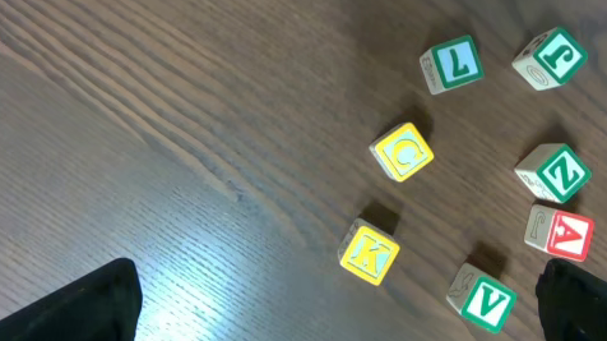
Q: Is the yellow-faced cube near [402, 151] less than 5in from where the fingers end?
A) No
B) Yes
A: A
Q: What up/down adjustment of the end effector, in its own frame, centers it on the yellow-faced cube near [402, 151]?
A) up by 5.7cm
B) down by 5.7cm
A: B
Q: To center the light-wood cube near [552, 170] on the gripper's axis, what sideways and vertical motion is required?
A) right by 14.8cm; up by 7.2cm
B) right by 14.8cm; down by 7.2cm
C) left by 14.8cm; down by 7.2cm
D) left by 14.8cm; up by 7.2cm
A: B
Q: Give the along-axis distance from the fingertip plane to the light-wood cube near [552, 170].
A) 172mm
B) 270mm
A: A
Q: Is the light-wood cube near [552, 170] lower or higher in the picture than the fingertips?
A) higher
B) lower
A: A
